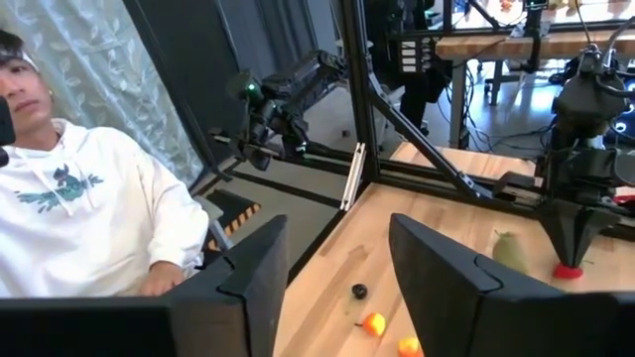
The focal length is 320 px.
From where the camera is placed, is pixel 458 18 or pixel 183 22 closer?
pixel 458 18

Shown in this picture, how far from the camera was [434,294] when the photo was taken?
0.08 m

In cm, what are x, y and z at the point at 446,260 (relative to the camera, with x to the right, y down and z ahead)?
(3.0, 1.9, 7.4)

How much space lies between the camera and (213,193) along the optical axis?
102.30 inches

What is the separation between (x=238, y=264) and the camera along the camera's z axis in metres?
0.07

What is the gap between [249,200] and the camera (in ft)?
7.90

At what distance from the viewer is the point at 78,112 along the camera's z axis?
192.7 centimetres

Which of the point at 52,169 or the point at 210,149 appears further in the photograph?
the point at 210,149

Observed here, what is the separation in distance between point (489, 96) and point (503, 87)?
0.638ft

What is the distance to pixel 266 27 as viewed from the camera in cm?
267.6

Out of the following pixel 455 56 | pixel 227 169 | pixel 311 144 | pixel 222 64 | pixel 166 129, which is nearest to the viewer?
pixel 311 144

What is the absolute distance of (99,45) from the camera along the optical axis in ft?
6.26

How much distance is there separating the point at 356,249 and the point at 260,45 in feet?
8.09

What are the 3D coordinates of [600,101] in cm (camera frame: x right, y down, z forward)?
(33.3, -9.0, 37.3)

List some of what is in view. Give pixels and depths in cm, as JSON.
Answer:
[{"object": "white hoodie", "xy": [89, 218], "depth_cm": 73.6}]

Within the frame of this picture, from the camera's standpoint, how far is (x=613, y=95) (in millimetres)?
370

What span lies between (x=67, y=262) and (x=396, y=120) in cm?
76.8

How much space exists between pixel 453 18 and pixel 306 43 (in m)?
1.81
